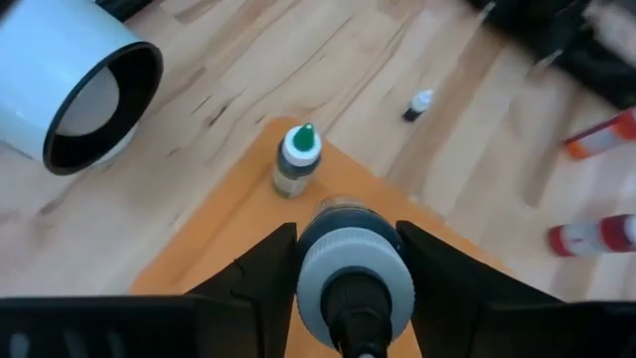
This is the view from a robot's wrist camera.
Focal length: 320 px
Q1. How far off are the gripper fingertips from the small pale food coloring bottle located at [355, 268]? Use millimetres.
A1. 34

